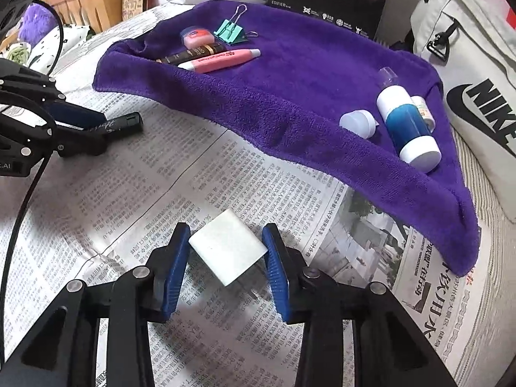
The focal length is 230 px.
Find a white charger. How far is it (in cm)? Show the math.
Location: (224, 242)
Edge pixels: (208, 223), (247, 269)
Span in pixels = sqrt((247 - 208)^2 + (269 - 223)^2) = 60 px
Real span: about 2.8 cm
Depth = focal length * real span / span in pixels = 230 * 2.8 / 60 = 10.7 cm
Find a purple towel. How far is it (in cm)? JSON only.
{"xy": [286, 101], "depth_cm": 13.1}
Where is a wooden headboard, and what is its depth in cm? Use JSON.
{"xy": [91, 1], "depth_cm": 63.9}
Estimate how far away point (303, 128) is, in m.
0.128
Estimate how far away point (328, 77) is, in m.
0.204
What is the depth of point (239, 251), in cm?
9.8
